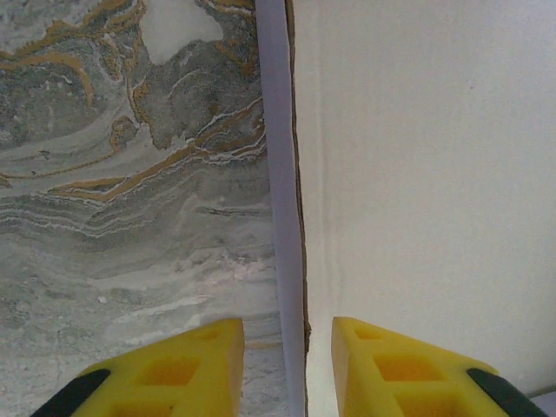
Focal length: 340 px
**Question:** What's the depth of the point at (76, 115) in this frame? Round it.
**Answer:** About 4 in from the camera.

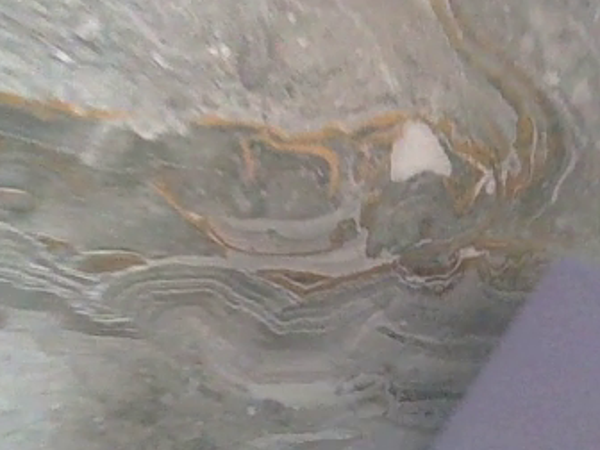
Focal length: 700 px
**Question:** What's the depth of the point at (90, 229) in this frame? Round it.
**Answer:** About 7 in from the camera.

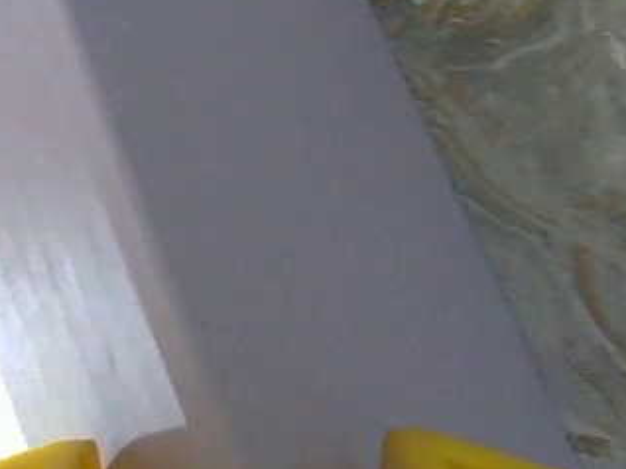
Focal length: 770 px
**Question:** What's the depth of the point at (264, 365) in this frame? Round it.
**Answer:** About 4 in from the camera.

